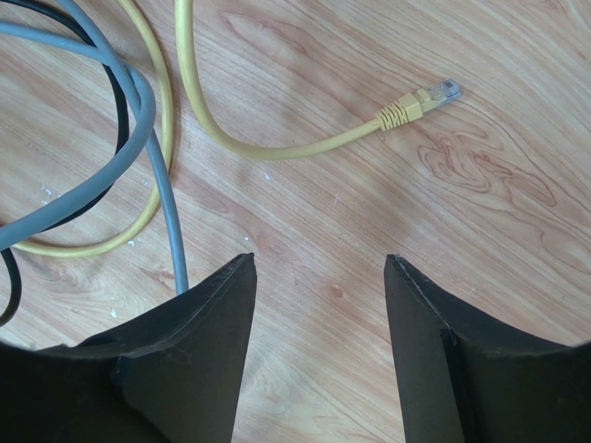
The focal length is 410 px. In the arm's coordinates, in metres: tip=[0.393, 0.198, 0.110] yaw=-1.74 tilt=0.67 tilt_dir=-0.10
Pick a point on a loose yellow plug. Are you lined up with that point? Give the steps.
Loose yellow plug: at (420, 101)
Going straight down, the gripper lands at: (329, 214)
Gap right in the image ≈ 0.047 m
Gap up in the image ≈ 0.062 m
Image right, in the arm's axes = (cos(yaw), sin(yaw)) = (cos(-1.74), sin(-1.74)) = (-0.168, -0.986)
Image up, in the arm's axes = (-sin(yaw), cos(yaw)) = (0.986, -0.168)
Move = gap right × image right + gap up × image up = 0.047 × (-0.168, -0.986) + 0.062 × (0.986, -0.168) = (0.053, -0.057) m
New position = tip + move = (0.393, 0.198) + (0.053, -0.057) = (0.446, 0.141) m
Distance to move = √(0.053² + (-0.057)²) = 0.078 m
Lined up (within 0.02 m)? 0.078 ≥ 0.02, so no
